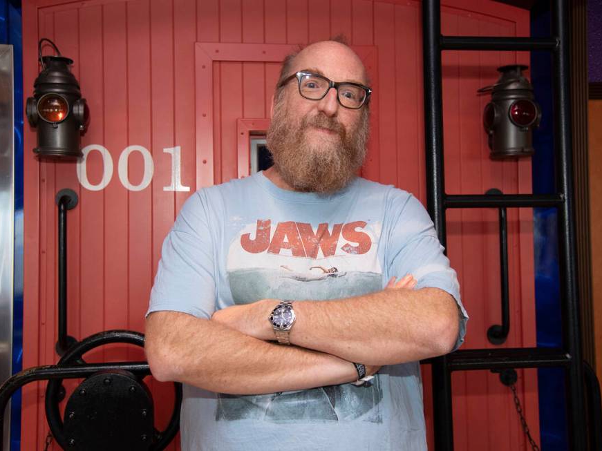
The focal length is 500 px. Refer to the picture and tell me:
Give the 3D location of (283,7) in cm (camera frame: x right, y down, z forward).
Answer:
(-8, -94, 218)

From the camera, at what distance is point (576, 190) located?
2.20 meters

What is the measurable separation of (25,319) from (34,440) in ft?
1.62

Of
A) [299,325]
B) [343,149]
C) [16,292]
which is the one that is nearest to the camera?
[299,325]

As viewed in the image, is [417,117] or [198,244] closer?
[198,244]

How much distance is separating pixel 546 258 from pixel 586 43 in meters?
0.95

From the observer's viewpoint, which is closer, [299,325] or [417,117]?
[299,325]

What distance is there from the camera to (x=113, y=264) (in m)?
2.10

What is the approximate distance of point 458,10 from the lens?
2256 millimetres

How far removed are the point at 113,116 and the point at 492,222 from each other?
67.7 inches

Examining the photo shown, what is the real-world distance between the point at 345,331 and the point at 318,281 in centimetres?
21

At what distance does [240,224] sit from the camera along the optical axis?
143cm

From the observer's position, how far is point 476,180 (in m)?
2.27

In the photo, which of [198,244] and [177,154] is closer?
[198,244]

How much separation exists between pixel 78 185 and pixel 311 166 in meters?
1.13

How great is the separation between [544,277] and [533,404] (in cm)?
56

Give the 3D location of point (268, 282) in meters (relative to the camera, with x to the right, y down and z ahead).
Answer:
(-0.09, 0.15, 1.37)

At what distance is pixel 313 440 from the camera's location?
1.27 meters

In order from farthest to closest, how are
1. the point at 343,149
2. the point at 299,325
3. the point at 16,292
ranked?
the point at 16,292 > the point at 343,149 > the point at 299,325

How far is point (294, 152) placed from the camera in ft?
4.97

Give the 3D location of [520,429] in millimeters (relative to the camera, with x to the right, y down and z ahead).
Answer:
(973, 909, 2257)

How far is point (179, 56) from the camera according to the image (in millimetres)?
2135

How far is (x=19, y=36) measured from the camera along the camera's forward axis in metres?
2.09
